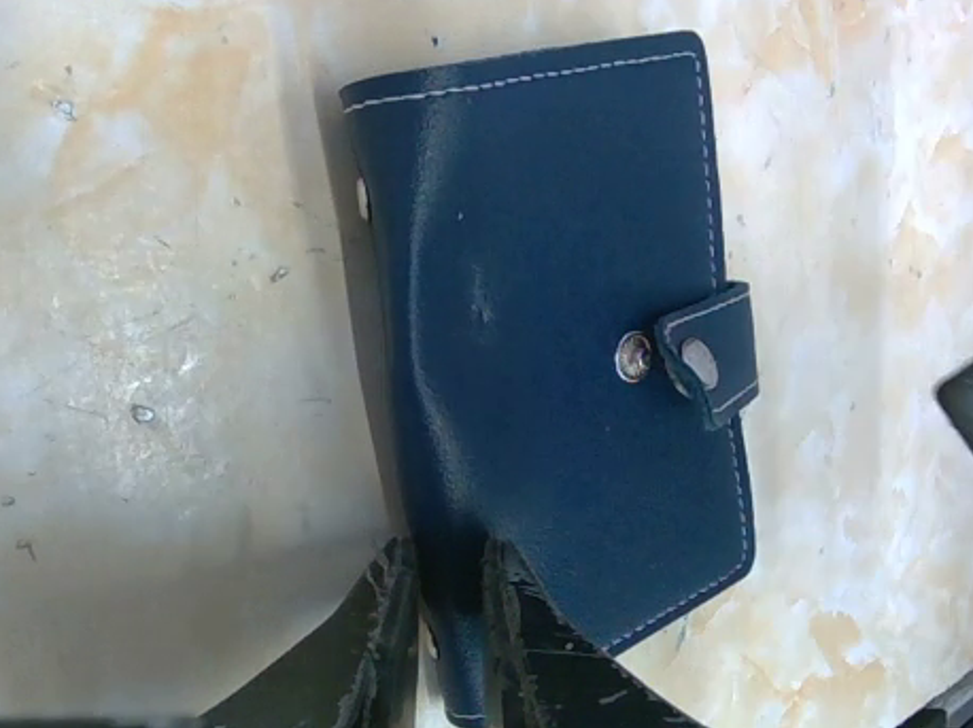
Q: Report fingertip-to-blue wallet near (568,317) range. Write numbers in words.
A: forty-four millimetres
Q: how far is the silver stud near (636,349) in front of gripper along the direction its pointing
Write numbers in words.
A: thirty-three millimetres
Q: Estimate how far the silver stud near (636,349) sits to the left or right of the gripper tips. Write numbers in words.
A: right: thirty-two millimetres
